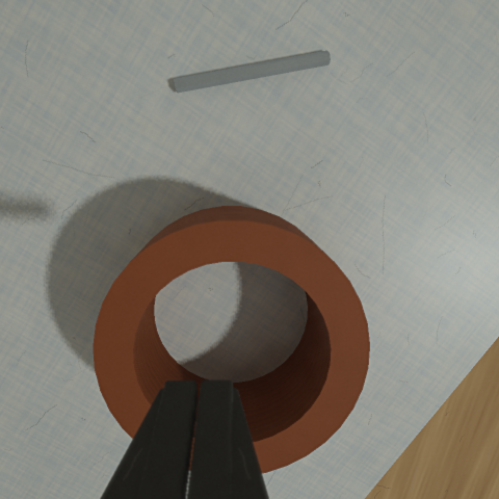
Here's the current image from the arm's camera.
If I wanted my jaws lined up with the driver bit @ (x=252, y=71), how far would I slide sideways? Tell me briefly.
=> Estimate: 1.4 cm right.
If I wanted my jaws lined up with the spot at (x=51, y=483), how far would I slide sideways? Tell me briefly.
=> Estimate: 9.2 cm left.
If I wanted my jaws lined up with the roll of tape @ (x=271, y=399), how far would I slide sideways? Tell me briefly.
=> Estimate: 2.4 cm right.
If I wanted my jaws lined up with the spot at (x=267, y=63), how far would I slide sideways? Tell me briefly.
=> Estimate: 2.1 cm right.
My hand camera: how far up or down to the roll of tape @ (x=271, y=399) from my aim? Tell me briefly.
=> Estimate: 7.1 cm down.
Tool tip moves 9 cm along its heading. Still short of the roll of tape @ (x=271, y=399) afterwards? (yes/no)
=> no
